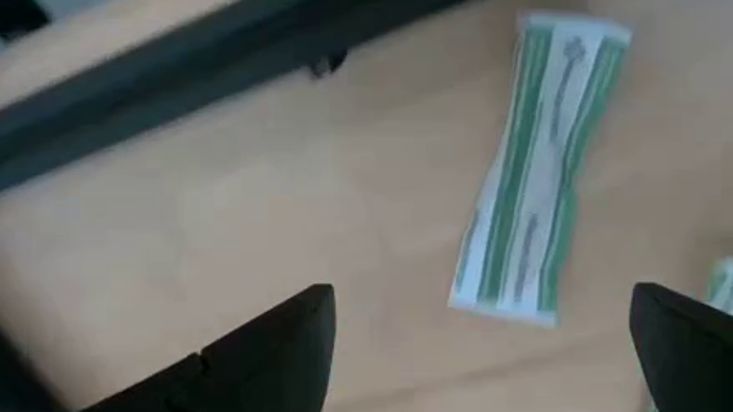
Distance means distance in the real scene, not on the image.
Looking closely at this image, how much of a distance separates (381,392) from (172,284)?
82 millimetres

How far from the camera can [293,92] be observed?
15.2 centimetres

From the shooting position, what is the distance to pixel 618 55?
0.126 meters

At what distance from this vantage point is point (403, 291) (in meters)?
0.174

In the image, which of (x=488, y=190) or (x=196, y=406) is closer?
(x=196, y=406)

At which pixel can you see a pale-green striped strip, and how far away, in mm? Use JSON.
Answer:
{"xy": [536, 165], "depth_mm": 146}

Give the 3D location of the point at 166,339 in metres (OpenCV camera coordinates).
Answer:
(-0.071, 0.048, 0.203)

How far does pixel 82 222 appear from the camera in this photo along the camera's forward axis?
185 mm

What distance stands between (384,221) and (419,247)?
1.4 cm

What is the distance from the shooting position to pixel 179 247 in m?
0.183

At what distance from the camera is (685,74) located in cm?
12.9

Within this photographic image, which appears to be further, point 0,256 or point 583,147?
point 0,256

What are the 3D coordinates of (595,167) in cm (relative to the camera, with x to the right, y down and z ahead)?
(6.4, -1.1, 14.4)

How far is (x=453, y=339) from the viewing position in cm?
17.9

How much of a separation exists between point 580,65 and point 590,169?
0.106 ft

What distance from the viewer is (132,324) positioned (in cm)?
20.2

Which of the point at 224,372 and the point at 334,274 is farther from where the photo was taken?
the point at 334,274

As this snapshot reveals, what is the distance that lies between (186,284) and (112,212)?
0.106 ft
